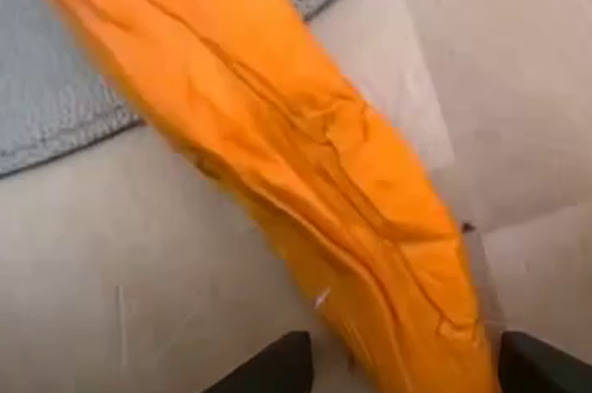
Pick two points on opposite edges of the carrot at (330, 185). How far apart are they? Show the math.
Physical size ≈ 3.0 cm
Edge pixels: (264, 238), (398, 132)
Size in pixels = √((398 − 264)² + (238 − 132)²) = 171 px
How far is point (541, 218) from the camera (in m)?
0.11
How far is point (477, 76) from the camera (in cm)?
10.7
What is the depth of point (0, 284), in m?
0.11
